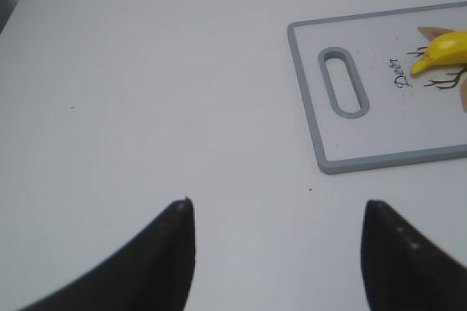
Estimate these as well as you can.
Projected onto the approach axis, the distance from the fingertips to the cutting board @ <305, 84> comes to 35 cm.
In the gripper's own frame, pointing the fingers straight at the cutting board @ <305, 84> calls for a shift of 4 cm to the right and 5 cm down.
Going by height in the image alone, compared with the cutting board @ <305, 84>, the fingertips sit lower.
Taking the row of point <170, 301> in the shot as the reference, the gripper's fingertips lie above it.
